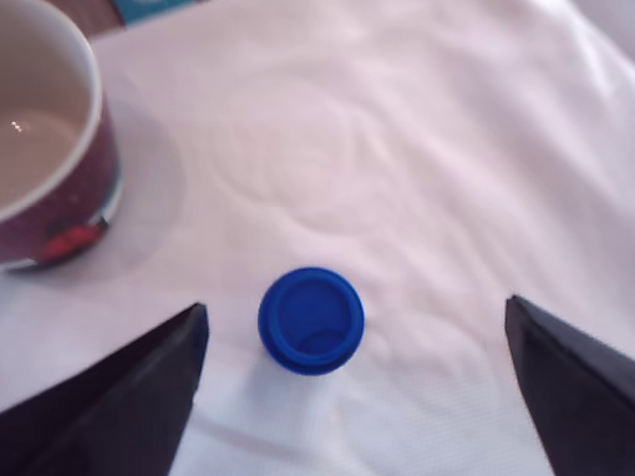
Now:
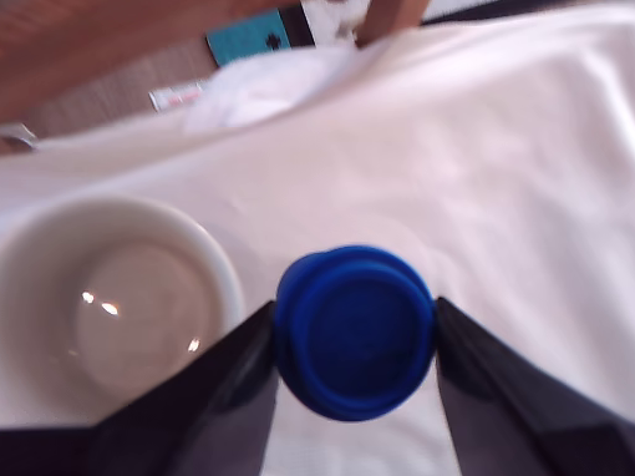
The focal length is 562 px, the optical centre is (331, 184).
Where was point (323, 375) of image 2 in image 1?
moved
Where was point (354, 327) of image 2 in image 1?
moved
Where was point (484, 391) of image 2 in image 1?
on the gripper
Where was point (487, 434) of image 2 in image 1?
on the gripper
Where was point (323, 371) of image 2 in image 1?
moved
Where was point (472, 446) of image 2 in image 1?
on the gripper
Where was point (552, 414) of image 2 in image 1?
on the gripper
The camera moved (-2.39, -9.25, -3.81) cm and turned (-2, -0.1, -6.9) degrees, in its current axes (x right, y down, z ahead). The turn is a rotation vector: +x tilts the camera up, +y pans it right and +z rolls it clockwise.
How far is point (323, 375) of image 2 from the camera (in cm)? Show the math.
In image 1: it moved, so can't triangulate
Depth ≈ 11.2 cm
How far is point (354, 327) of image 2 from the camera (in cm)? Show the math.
In image 1: it moved, so can't triangulate
Depth ≈ 11.1 cm
